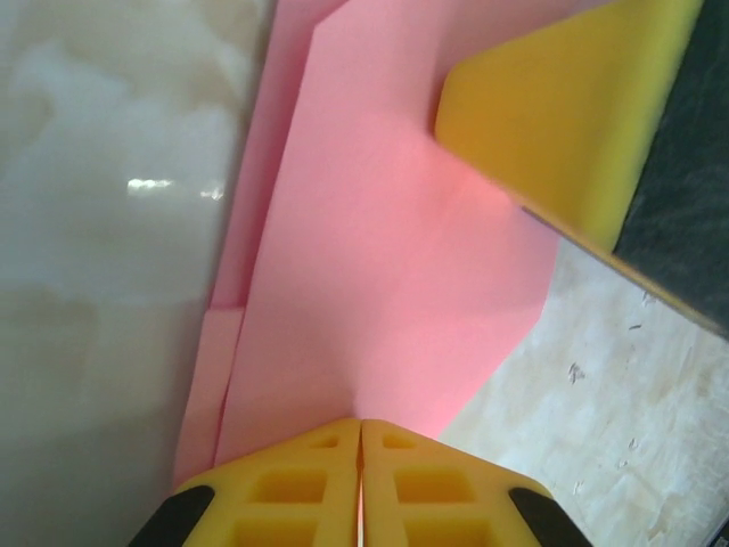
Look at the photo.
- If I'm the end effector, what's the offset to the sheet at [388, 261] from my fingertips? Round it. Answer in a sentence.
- I'd say 1 cm right, 4 cm up and 1 cm forward.
